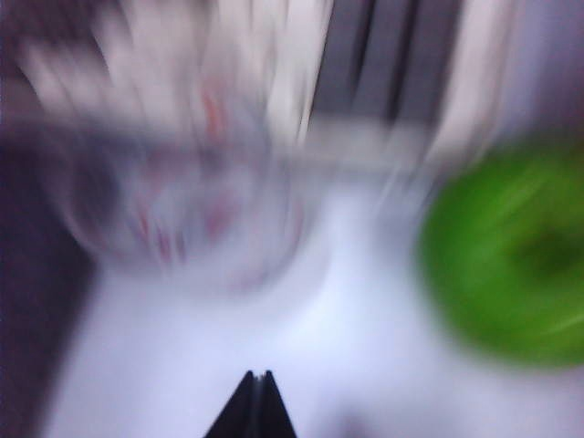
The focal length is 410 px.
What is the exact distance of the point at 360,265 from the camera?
0.217 metres

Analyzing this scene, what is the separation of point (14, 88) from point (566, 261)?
28.9 centimetres

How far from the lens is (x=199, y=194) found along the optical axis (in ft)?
0.776

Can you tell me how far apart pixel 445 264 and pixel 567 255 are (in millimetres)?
37

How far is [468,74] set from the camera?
0.182 m

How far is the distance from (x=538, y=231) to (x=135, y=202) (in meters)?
0.211

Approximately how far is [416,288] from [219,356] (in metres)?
0.107

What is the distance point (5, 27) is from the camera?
247 mm

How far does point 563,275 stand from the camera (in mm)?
134

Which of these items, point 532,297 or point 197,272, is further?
point 197,272

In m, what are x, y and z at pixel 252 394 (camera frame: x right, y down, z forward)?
(-0.010, 0.038, 0.089)

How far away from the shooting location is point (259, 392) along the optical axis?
0.091 metres

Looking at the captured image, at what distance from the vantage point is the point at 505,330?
141mm

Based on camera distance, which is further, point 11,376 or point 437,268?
point 11,376

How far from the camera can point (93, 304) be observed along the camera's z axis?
23.7 cm

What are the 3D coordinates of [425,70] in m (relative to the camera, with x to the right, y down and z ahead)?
(0.057, -0.065, 0.185)

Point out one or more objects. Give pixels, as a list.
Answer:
- glass (173, 182)

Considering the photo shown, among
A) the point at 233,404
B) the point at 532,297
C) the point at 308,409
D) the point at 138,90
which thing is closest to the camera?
the point at 233,404
